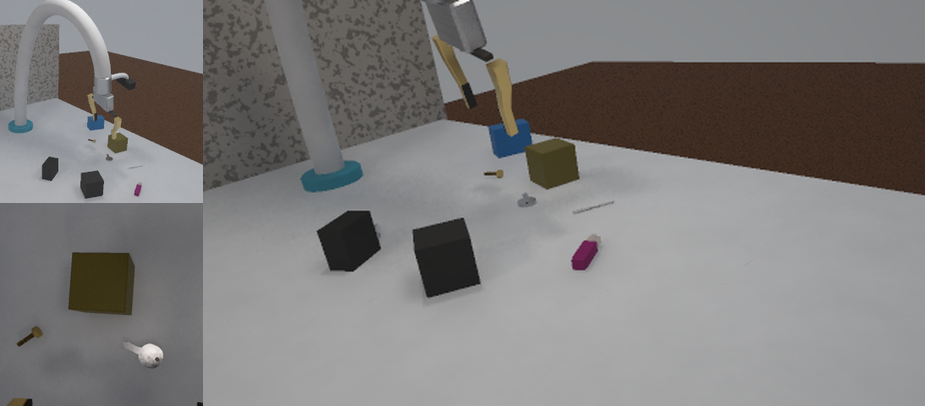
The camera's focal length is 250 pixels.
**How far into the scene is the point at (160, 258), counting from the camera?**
It's about 24.5 cm away.

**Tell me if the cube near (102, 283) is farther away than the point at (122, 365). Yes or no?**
No

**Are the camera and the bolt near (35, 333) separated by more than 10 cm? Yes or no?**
Yes

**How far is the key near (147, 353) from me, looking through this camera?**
Its depth is about 23.6 cm.

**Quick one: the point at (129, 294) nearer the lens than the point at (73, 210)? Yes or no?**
Yes

